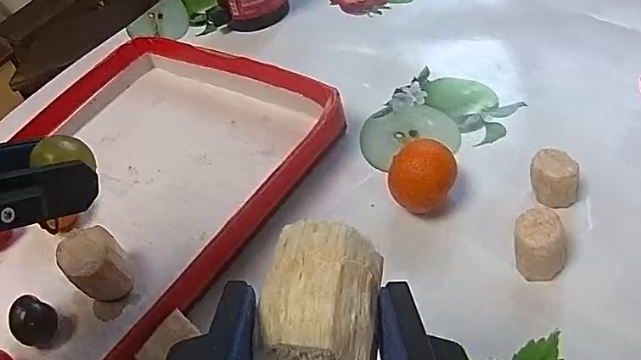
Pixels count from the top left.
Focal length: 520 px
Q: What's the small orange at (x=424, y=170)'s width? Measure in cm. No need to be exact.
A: 3 centimeters, roughly.
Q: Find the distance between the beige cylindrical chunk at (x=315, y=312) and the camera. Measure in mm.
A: 109 millimeters or so.
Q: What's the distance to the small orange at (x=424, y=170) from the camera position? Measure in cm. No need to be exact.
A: It's roughly 24 centimeters from the lens.
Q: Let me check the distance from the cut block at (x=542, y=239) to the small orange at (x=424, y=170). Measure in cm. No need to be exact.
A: That's roughly 6 centimeters.
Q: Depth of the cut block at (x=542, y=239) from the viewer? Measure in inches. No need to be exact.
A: 8 inches or so.
